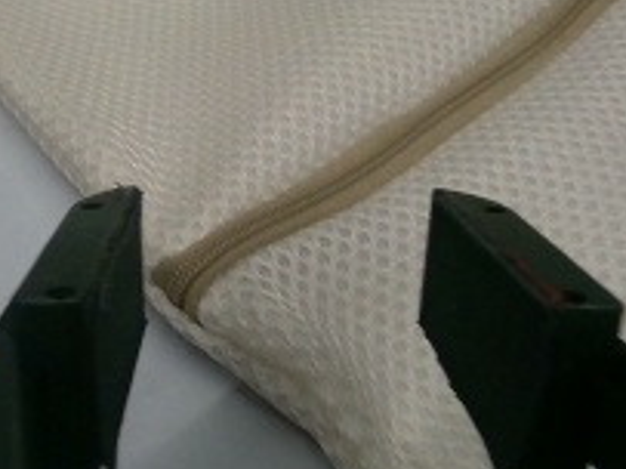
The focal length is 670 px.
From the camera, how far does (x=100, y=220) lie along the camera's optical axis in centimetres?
8.9

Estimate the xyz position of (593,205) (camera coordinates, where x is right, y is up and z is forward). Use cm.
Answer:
(6.5, 0.7, 16.6)

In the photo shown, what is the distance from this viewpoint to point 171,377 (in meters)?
0.13

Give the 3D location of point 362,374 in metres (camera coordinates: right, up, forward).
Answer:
(0.008, -0.024, 0.116)

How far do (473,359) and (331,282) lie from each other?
0.155 feet

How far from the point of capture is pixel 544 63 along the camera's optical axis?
0.20 meters

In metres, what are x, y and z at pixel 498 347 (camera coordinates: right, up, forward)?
(0.021, -0.013, 0.082)

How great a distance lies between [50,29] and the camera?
0.18 m

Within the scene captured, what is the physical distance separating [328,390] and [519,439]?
4.3cm

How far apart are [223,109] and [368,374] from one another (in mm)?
85

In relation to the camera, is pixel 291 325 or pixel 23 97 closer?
pixel 291 325

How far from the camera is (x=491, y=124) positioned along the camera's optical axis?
0.18m

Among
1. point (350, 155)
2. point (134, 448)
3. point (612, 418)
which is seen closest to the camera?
point (612, 418)

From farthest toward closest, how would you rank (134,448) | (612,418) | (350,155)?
(350,155) > (134,448) > (612,418)

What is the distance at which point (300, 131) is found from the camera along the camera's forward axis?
164mm

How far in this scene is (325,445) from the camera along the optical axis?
0.395 ft

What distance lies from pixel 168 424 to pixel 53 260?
6.0cm

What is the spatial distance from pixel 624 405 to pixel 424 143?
0.356 ft

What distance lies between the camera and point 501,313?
81 millimetres

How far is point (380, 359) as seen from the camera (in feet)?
0.39

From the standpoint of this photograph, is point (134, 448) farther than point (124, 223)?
Yes

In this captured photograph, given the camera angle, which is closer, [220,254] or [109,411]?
[109,411]
